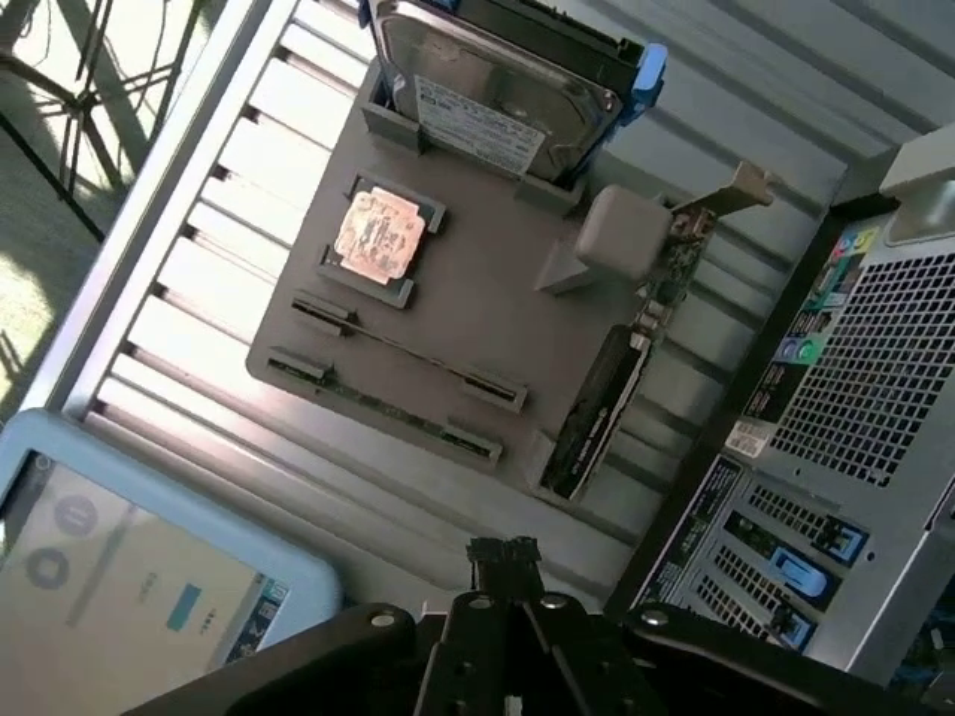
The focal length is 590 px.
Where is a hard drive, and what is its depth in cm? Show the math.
Location: (512, 85)
Opposite edges: (375, 38), (625, 123)
Apparent span = √((625 − 375)² + (123 − 38)²) = 264 px
Physical span ≈ 10.5 cm
Distance from the camera = focal length × physical span ÷ apparent span = 590 × 10.5 ÷ 264 = 23.5 cm
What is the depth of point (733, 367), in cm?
37.0
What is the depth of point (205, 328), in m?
0.35
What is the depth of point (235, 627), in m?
0.33
